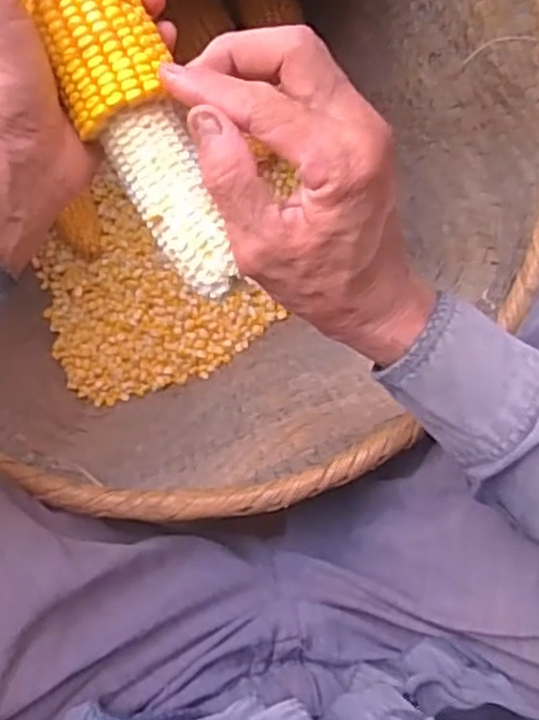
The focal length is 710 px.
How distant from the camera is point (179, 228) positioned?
317mm

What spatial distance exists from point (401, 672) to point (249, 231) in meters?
0.27

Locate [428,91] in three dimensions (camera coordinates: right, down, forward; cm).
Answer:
(13.1, -22.5, 60.2)

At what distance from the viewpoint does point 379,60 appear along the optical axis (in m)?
0.66

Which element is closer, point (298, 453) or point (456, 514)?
point (456, 514)

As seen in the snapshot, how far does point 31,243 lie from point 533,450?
247 mm

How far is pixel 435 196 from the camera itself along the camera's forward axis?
2.260 ft

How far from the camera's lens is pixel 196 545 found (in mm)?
455

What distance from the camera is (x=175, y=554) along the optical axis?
447 millimetres

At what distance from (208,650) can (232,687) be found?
2.4cm

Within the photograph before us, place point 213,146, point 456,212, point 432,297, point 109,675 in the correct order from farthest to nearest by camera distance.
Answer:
point 456,212, point 109,675, point 432,297, point 213,146

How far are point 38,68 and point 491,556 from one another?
348 mm

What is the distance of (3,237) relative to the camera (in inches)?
11.73

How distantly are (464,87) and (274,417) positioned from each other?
0.971 ft

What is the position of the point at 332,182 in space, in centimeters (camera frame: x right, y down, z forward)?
(2.5, -7.2, 28.9)

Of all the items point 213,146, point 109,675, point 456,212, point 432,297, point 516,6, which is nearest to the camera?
point 213,146

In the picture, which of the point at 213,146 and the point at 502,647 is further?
the point at 502,647

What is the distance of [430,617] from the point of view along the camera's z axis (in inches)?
17.02

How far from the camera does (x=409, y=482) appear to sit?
1.513 ft

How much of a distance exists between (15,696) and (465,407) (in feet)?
0.89

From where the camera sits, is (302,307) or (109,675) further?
(109,675)

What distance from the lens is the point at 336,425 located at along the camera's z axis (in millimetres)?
511

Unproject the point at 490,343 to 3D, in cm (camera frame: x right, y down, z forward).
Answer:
(10.0, -0.8, 34.1)
